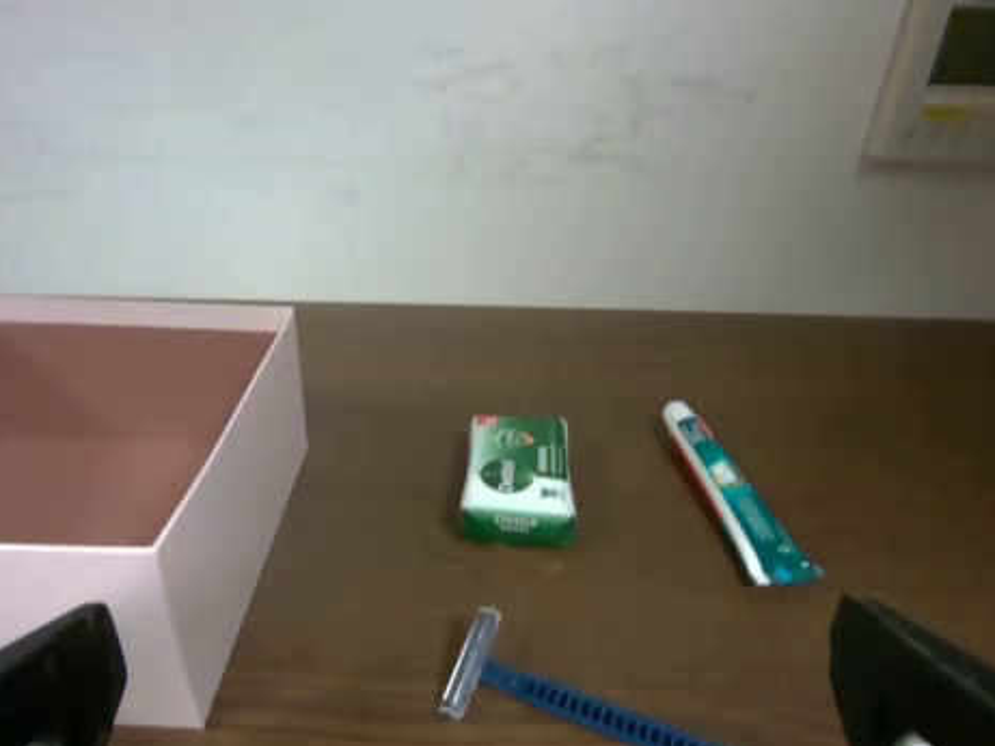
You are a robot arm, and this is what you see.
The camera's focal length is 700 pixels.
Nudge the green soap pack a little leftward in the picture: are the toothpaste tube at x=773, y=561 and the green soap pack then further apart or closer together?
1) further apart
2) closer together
1)

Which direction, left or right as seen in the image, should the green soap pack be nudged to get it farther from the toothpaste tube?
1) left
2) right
1)

